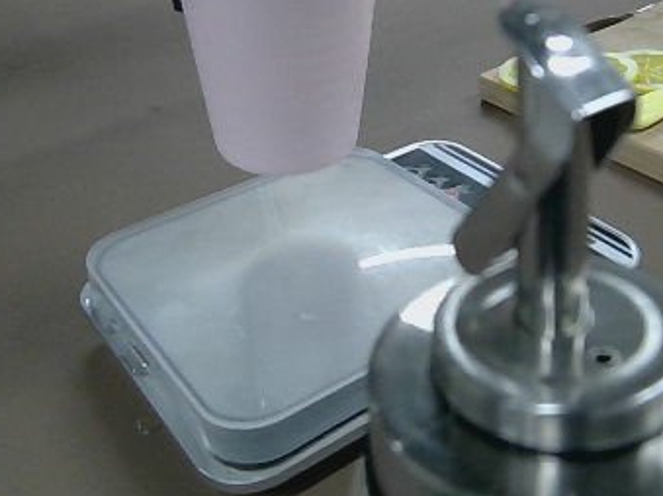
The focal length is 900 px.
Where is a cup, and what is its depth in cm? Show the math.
Pixel: (276, 28)
Opposite edges: (192, 47), (368, 47)
Apparent size = 368 - 192 = 176 px
Real size ≈ 6.4 cm
Depth = focal length · real size / apparent size = 900 · 6.4 / 176 = 32.7 cm
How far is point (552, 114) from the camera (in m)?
0.118
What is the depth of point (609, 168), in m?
0.482
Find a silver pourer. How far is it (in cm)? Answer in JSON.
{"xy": [568, 420], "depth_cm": 12.6}
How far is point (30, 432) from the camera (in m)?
0.342
